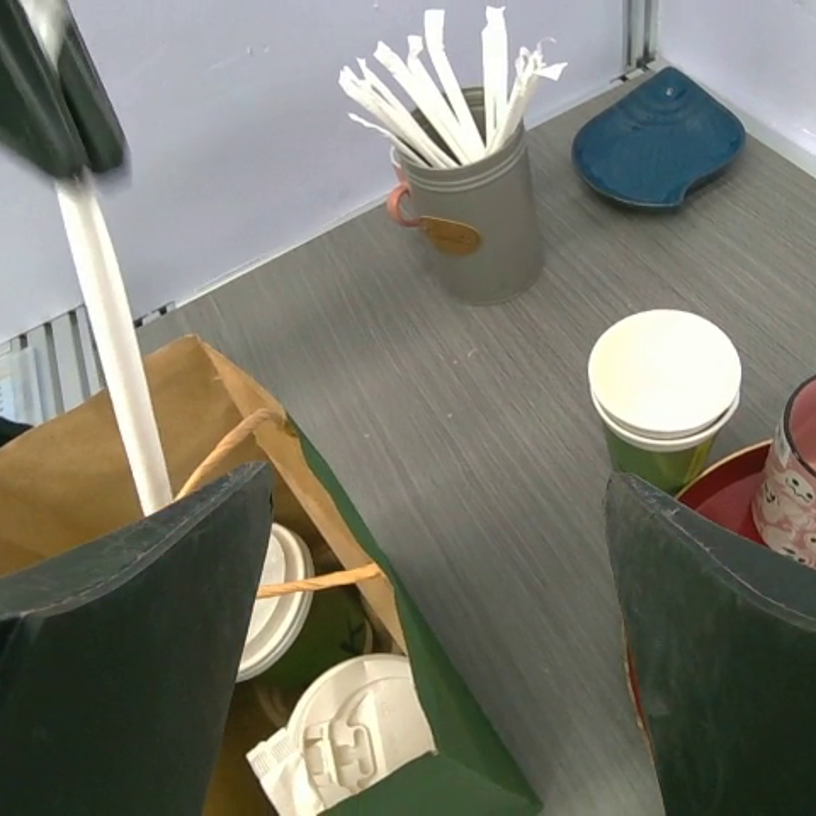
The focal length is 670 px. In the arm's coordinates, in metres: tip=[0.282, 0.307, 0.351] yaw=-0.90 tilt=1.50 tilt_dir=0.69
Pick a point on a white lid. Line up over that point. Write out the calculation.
White lid: at (662, 366)
Spot straight below the gripper: (544, 742)
Offset right in the image: about 0.094 m
Offset up in the image: about 0.182 m
Image right, in the arm's axes = (cos(yaw), sin(yaw)) = (cos(-0.90), sin(-0.90)) = (0.622, -0.783)
Image up, in the arm's axes = (-sin(yaw), cos(yaw)) = (0.783, 0.622)
Move = offset right * image right + offset up * image up = 0.094 * (0.622, -0.783) + 0.182 * (0.783, 0.622) = (0.201, 0.040) m
Goal = tip + move = (0.282, 0.307) + (0.201, 0.040) = (0.483, 0.347) m
Distance to move = sqrt(0.201^2 + 0.040^2) = 0.205 m
Lined up already (within 0.02 m)? 0.205 >= 0.02, so no
